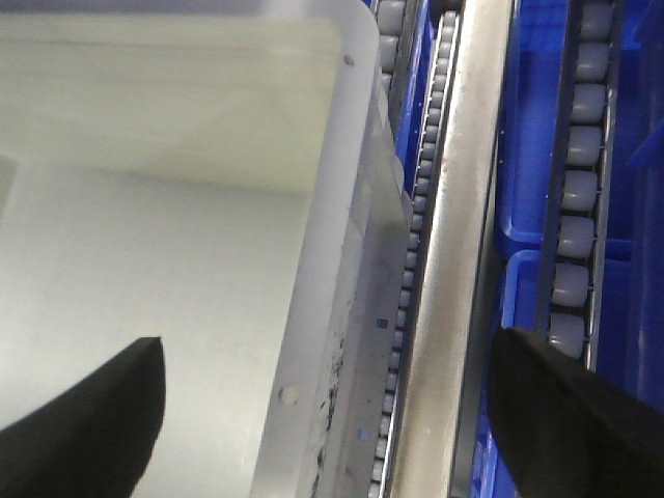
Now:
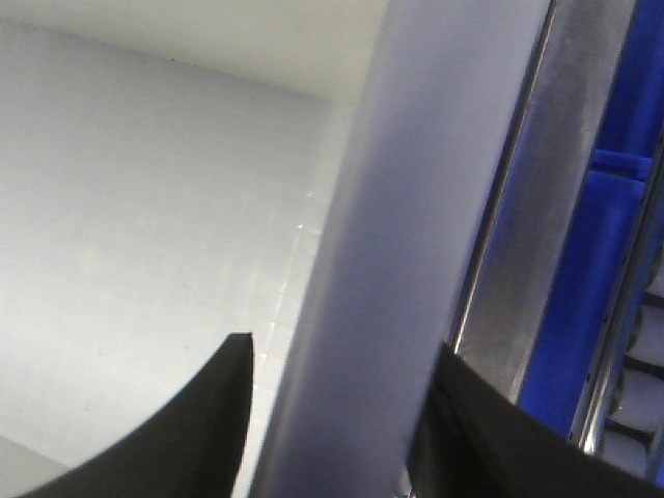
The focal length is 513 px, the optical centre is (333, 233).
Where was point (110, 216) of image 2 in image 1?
[147, 277]
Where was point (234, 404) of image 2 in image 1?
on the gripper
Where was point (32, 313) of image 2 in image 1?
[82, 360]
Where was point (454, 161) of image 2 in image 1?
[330, 123]
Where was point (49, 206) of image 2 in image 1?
[100, 275]
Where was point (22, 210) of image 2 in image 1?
[78, 280]
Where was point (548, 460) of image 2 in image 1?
on the gripper
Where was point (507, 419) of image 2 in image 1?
on the gripper
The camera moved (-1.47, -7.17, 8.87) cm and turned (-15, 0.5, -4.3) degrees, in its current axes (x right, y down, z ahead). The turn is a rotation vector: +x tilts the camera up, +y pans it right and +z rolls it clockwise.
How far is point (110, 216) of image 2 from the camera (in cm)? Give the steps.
Same point in image 1: (147, 277)
Lens distortion: small
With the camera's turn undone = (147, 277) rotated by (15, -0.5, 4.3) degrees = (141, 127)
Disparity in y = 127 − 216 = -89 px
Pixels from centre = 127 − 233 = -106 px
Depth = (focal length × move down − pixels from centre × move ahead) ÷ disparity = (513 × (-7.17) − (-106) × 8.87) ÷ (-89) = (-3678.21 − (-940.22)) ÷ (-89) = -2737.99 ÷ (-89) = 30.8 cm
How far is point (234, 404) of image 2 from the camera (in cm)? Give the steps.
Same point in image 1: it moves with the camera, so can't triangulate
Estimated depth ≈ 10.0 cm
